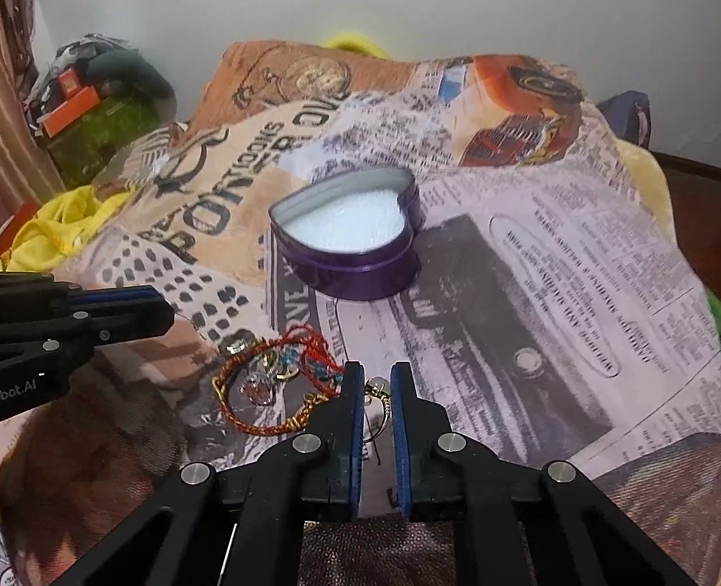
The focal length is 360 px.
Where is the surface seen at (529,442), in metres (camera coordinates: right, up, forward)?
(0.068, -0.061, 0.123)

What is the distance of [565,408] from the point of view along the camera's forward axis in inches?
5.08

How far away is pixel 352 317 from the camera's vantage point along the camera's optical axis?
0.190 m

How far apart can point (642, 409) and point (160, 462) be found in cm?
22.4

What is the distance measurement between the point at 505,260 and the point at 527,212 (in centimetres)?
5.4

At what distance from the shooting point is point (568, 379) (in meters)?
0.138

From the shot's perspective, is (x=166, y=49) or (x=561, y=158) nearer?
(x=561, y=158)

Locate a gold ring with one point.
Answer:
[376, 392]

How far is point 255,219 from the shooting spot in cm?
26.9

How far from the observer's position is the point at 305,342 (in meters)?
0.183

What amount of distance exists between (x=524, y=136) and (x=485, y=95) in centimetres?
21.9

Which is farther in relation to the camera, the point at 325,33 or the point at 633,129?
the point at 325,33

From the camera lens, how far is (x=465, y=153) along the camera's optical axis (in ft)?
1.021

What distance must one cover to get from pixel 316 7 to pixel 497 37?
2.307 ft

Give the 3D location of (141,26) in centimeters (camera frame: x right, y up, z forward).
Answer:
(-104.1, 123.8, 107.2)

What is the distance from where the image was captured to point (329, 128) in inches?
13.00

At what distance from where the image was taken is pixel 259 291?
22.1 centimetres

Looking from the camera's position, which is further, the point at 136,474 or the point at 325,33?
the point at 325,33
